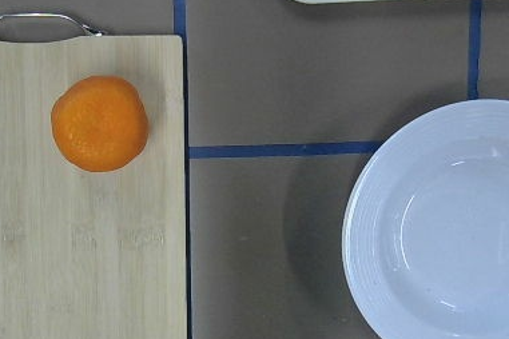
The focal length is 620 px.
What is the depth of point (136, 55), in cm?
49.4
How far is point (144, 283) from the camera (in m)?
0.512
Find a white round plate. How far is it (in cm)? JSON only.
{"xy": [480, 243], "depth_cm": 52.0}
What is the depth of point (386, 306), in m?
0.500
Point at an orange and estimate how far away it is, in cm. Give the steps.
Position in the image: (100, 128)
Edges: (51, 124), (147, 124)
Span in the image = 147 − 51 = 96 px
Actual span ≈ 6.8 cm
Depth = focal length × actual span / span in the image = 620 × 6.8 / 96 = 43.9 cm
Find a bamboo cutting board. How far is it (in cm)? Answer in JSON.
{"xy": [32, 259], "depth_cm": 50.9}
